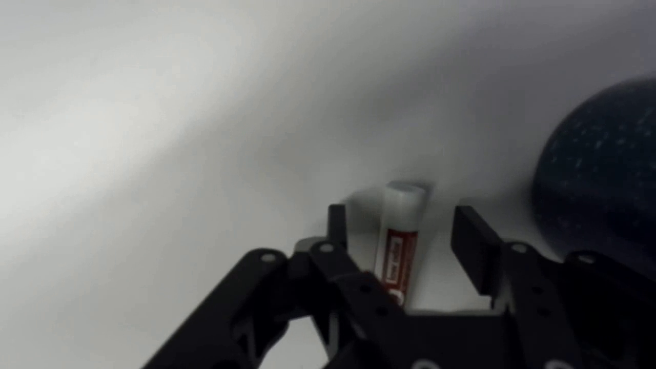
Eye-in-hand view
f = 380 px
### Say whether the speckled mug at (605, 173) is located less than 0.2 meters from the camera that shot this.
yes

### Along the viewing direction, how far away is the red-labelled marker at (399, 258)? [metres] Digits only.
0.173

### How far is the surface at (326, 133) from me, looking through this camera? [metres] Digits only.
0.171

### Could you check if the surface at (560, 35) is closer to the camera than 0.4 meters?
yes

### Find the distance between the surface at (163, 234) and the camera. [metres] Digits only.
0.179

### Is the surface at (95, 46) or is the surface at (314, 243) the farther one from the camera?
surface at (95, 46)

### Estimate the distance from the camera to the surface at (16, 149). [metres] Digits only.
0.167

